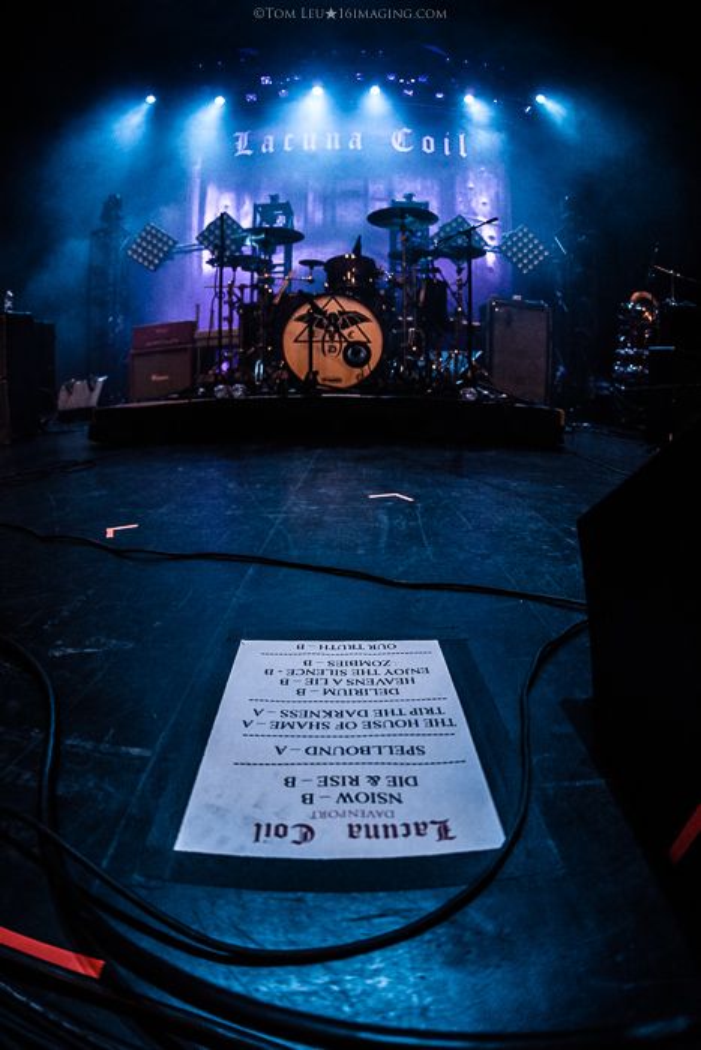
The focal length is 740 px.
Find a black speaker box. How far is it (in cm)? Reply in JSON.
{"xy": [518, 347], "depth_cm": 485.3}
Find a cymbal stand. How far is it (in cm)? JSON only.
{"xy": [406, 294], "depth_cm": 419.8}
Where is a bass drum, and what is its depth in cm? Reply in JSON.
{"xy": [333, 341], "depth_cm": 401.0}
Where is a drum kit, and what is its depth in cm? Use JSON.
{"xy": [350, 311], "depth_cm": 398.0}
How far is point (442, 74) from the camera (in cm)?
595.9
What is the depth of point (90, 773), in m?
1.140
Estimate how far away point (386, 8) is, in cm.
526.4
